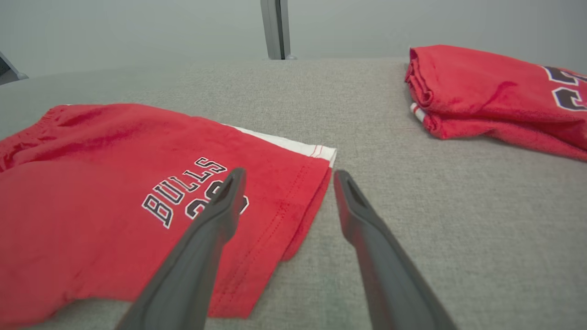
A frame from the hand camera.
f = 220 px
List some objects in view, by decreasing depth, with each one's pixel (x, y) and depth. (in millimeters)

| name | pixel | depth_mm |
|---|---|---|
| red jersey | [457, 92] | 197 |
| red jersey | [94, 199] | 148 |

